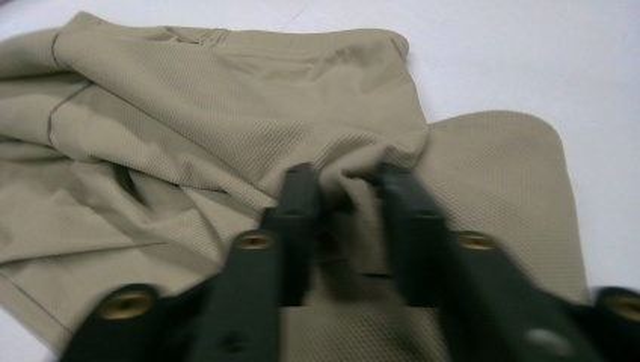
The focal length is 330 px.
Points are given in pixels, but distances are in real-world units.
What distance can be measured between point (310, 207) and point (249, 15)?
0.24 m

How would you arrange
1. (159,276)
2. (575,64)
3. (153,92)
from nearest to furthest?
(159,276) → (153,92) → (575,64)

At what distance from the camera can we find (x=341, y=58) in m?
0.19

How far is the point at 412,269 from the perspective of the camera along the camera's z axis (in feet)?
0.25

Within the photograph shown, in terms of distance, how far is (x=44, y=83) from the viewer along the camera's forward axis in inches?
7.59

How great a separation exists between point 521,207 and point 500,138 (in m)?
0.04

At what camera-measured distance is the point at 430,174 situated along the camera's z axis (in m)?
0.12

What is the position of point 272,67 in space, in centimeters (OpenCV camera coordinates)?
(-2.8, -6.7, 19.4)

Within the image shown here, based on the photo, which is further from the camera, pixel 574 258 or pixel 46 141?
pixel 46 141

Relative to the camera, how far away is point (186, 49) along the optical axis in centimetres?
18.4

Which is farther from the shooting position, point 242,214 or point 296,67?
point 296,67

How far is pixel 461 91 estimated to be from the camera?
185mm

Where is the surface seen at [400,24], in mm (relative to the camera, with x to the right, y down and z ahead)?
(58, -111, 234)

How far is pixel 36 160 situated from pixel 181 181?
9.9 centimetres

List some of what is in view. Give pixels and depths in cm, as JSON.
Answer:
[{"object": "cloth", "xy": [228, 113], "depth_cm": 15.3}]

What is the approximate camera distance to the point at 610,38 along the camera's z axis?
19.8 centimetres

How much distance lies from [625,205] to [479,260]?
0.12 m

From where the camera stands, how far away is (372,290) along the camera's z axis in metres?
0.10
